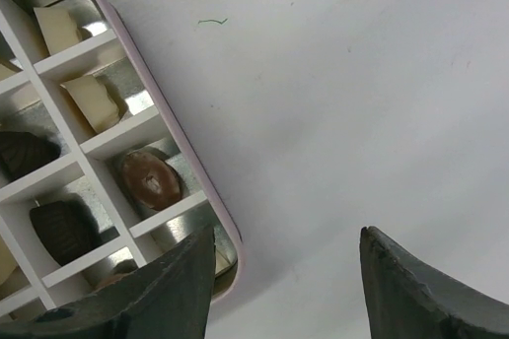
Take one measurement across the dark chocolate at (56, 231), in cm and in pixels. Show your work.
Actual size ≈ 2.6 cm
Opposite edges: (40, 241), (85, 216)
Apparent size = √((85 - 40)² + (241 - 216)²) = 51 px
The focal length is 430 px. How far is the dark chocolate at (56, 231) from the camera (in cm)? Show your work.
Depth = focal length × actual size / apparent size = 430 × 2.6 / 51 = 21.9 cm
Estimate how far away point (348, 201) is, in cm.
26.4
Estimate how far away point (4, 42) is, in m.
0.232
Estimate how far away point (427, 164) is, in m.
0.271
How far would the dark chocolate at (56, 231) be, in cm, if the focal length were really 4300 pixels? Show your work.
Depth = focal length × actual size / apparent size = 4300 × 2.6 / 51 = 219.2 cm
